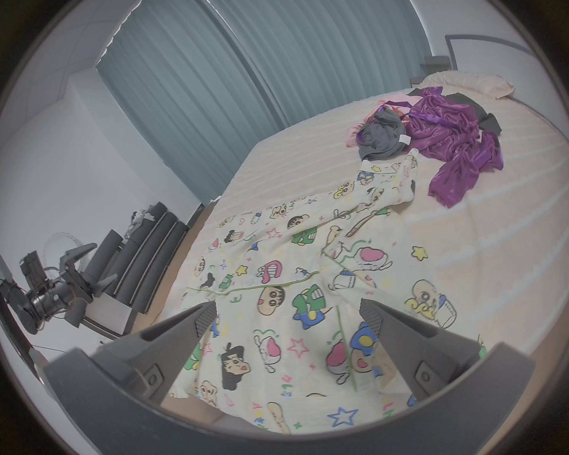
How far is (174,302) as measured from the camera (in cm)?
32.7

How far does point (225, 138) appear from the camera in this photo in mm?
1509

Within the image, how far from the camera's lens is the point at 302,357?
13.6 cm

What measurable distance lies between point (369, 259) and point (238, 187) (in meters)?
0.606

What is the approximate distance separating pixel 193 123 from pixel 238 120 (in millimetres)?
539

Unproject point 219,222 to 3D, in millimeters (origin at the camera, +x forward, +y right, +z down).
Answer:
(507, -224, -19)

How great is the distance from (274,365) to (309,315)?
0.074 m

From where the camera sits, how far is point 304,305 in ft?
0.584

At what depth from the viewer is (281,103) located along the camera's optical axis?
1.196 m

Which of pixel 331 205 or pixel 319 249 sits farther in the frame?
pixel 331 205

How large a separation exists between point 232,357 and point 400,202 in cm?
32.0

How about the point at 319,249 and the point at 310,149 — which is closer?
the point at 319,249

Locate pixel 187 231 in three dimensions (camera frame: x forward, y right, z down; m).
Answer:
(1.909, -1.336, 0.049)

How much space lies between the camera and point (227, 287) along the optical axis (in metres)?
0.256

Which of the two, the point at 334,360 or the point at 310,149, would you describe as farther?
the point at 310,149

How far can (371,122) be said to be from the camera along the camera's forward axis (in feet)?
1.180

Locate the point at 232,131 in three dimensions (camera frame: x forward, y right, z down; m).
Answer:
(1.453, -0.563, -1.038)

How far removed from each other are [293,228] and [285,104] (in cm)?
147.6

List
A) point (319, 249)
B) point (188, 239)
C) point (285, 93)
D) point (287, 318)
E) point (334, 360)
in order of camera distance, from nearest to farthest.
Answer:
point (334, 360), point (287, 318), point (319, 249), point (285, 93), point (188, 239)

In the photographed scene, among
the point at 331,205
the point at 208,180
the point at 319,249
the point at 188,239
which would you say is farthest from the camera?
the point at 208,180

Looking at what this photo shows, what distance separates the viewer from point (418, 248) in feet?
0.491

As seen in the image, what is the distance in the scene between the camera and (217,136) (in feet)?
4.884

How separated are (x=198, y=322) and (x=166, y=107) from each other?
2199 mm
